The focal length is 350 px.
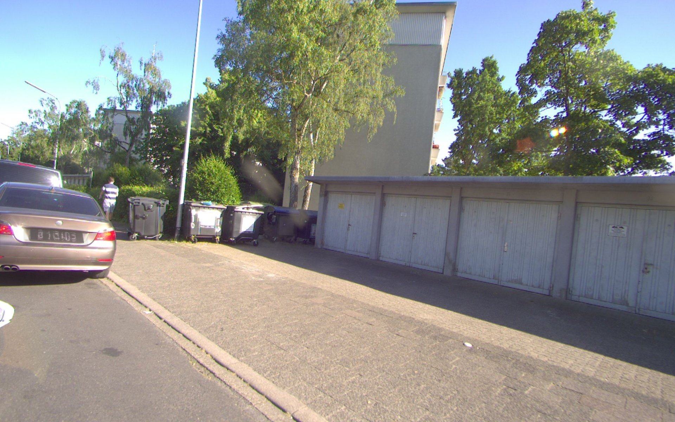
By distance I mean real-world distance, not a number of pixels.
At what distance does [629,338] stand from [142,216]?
1211 cm

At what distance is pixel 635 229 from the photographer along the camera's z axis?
24.9ft

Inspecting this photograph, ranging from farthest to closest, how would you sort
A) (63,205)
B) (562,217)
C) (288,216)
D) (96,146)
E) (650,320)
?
(96,146)
(288,216)
(562,217)
(650,320)
(63,205)

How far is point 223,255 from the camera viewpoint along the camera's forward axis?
9605 mm

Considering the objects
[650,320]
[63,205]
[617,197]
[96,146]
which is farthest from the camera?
[96,146]

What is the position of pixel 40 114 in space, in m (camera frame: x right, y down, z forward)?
(-46.83, -15.93, 54.35)

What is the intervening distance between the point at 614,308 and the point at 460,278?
3.43 m

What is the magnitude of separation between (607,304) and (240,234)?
10.3 meters

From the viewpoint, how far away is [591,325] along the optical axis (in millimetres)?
6289

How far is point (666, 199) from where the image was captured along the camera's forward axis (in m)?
7.20

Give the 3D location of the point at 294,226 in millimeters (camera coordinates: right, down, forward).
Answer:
(-1896, 257, 14614)

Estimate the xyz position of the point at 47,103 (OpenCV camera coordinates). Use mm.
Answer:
(-47961, -18593, 57138)

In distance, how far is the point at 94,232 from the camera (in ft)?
17.5

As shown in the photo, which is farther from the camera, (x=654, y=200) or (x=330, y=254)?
(x=330, y=254)

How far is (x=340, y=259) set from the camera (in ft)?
37.8

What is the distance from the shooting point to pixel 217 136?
46.4m

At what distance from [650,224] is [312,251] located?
31.0ft

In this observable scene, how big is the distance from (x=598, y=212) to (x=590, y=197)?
1.20 ft

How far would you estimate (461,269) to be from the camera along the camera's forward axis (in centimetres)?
1014

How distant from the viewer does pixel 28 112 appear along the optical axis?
51743mm

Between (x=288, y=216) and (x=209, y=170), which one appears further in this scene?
(x=288, y=216)

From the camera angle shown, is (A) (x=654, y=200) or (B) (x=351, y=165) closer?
(A) (x=654, y=200)

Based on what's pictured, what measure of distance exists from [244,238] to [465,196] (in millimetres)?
7314
